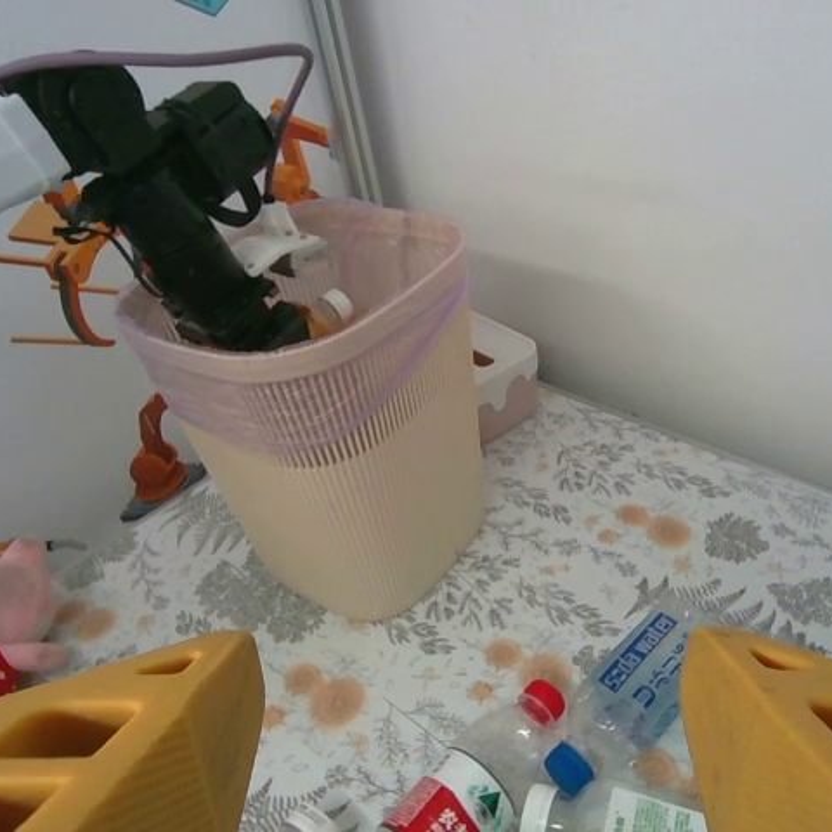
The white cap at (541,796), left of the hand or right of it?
Should be right.
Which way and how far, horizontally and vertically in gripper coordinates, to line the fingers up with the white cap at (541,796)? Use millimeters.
The gripper should go 47 mm to the right and 347 mm down.
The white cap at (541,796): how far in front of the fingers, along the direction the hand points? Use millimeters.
218 mm from the fingertips.
